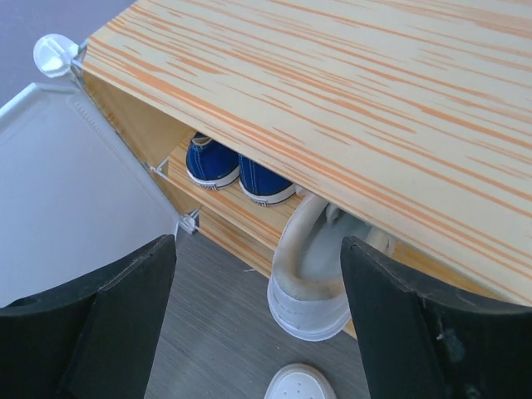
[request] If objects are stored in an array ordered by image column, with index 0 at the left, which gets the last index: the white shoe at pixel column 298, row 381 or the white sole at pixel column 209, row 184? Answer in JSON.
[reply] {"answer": "the white shoe"}
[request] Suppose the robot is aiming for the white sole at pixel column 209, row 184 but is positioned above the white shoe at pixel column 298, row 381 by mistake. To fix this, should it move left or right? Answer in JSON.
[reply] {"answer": "left"}
